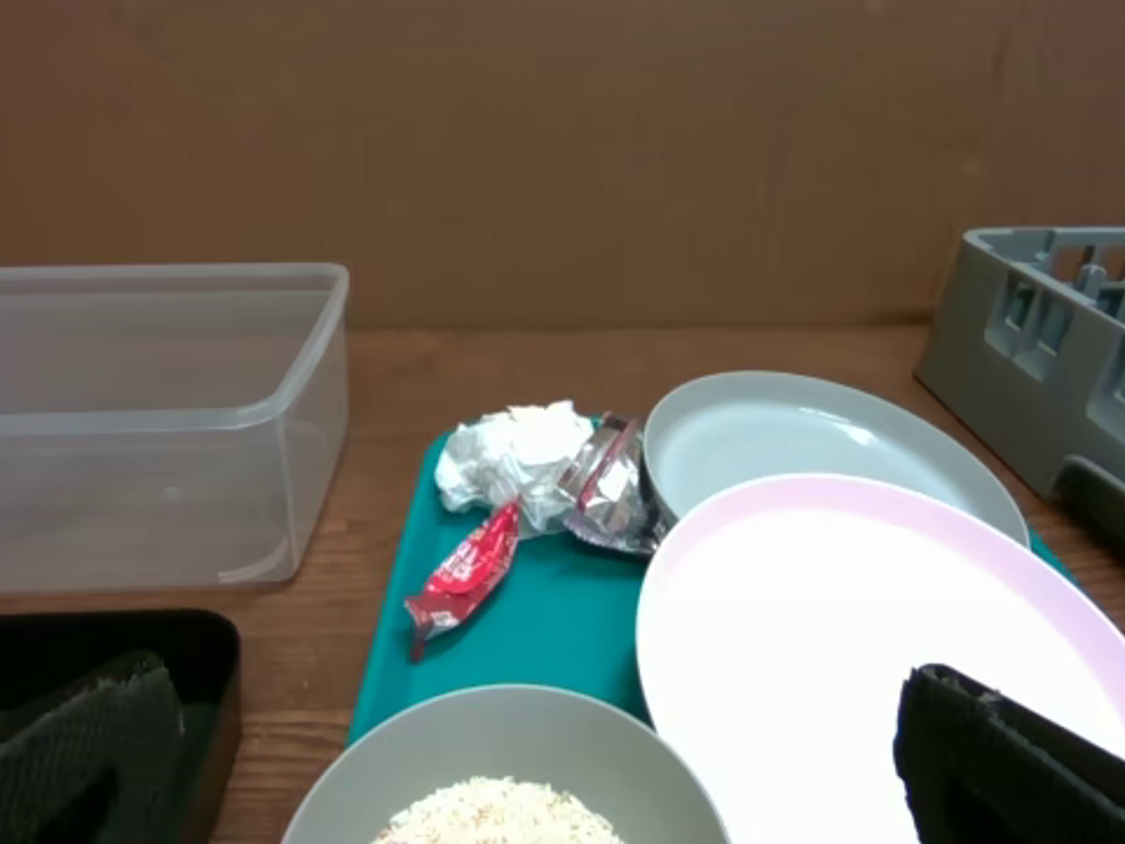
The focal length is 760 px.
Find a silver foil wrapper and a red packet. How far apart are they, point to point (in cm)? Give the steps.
Silver foil wrapper: pixel (612, 519), depth: about 34.9 cm
Red packet: pixel (460, 584), depth: about 33.0 cm
Difference in the image plane: about 7.3 cm
Depth difference = 34.9 - 33.0 = 1.9 cm
Total distance = sqrt(difference in the image plane^2 + depth difference^2) = sqrt(7.3^2 + 1.9^2) = 7.5 cm
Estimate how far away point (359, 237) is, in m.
0.593
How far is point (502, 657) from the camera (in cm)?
31.6
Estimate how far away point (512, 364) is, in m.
0.569
